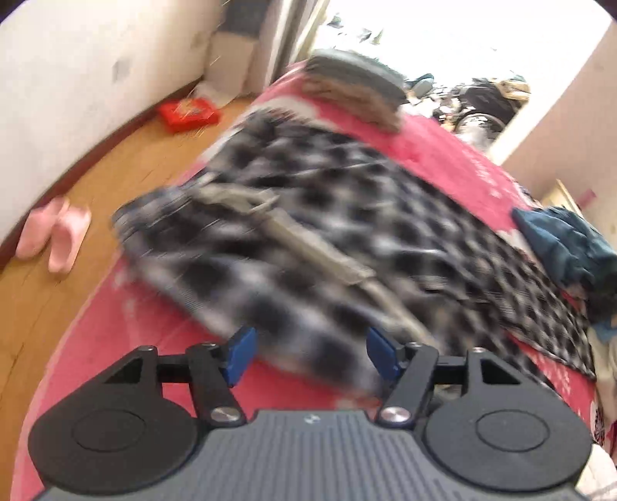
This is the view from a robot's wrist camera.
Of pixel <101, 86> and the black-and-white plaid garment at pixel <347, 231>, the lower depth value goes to the black-and-white plaid garment at pixel <347, 231>.
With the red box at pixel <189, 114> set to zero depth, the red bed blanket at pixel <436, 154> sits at -47.1 cm.
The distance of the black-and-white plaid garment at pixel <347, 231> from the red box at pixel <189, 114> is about 112.5 cm.
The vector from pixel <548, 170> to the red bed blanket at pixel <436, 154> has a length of 158.1 cm.
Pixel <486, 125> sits 172.2 cm from the camera.
